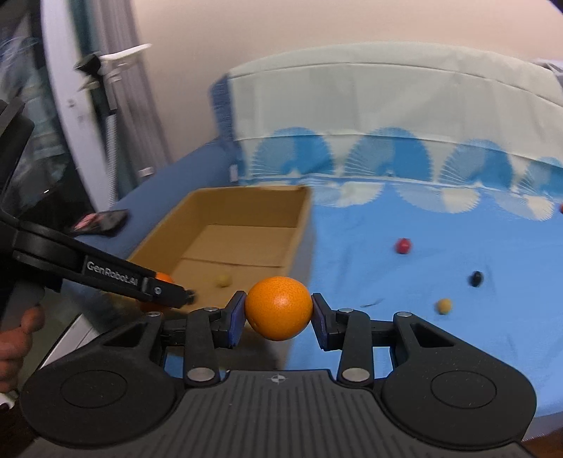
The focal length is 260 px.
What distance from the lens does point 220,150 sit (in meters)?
0.803

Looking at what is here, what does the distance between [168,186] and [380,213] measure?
0.530 m

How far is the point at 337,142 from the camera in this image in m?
0.720

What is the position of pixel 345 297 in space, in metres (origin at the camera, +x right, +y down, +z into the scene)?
(0.116, 0.105, 0.441)

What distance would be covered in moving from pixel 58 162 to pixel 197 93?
37.65 inches

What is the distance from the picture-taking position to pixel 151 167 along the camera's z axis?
966 millimetres

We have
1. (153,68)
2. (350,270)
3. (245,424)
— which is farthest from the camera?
(153,68)

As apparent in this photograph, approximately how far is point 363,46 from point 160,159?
956 mm

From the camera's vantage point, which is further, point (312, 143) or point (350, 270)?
point (312, 143)

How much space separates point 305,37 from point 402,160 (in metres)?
0.524

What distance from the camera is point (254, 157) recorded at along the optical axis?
0.814 meters

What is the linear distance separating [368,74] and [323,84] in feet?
0.441

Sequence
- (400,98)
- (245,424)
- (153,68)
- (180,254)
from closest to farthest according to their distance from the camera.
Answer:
(245,424)
(180,254)
(400,98)
(153,68)

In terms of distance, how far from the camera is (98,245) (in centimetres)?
42.1

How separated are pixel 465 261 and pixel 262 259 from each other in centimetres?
41.3

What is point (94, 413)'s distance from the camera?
0.116ft

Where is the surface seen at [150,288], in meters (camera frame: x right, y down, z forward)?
(-0.079, 0.032, 0.147)

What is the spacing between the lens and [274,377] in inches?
2.26

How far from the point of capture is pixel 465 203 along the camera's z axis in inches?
22.63

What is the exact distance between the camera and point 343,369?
0.061 meters

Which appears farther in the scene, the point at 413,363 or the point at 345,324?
the point at 345,324

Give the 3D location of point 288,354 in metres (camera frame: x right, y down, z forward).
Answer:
(0.014, 0.174, 0.362)

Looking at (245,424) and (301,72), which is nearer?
(245,424)
